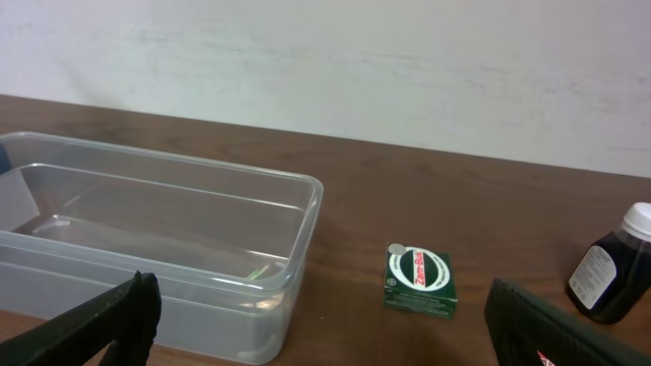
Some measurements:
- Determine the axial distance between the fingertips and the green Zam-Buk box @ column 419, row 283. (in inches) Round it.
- 6 in
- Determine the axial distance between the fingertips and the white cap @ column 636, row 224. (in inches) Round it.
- 6 in
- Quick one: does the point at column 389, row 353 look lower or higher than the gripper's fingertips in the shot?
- Lower
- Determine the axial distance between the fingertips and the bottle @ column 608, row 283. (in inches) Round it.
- 6 in
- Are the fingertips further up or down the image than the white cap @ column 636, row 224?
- Down
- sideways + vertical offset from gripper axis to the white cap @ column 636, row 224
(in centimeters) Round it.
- Right 25 cm / down 7 cm
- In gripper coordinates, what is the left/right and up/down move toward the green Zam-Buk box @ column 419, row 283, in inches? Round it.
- Right 3 in / down 5 in
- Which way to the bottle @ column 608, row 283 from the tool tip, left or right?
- Right
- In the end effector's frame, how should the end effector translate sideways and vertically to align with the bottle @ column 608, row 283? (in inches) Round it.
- Right 10 in / down 5 in
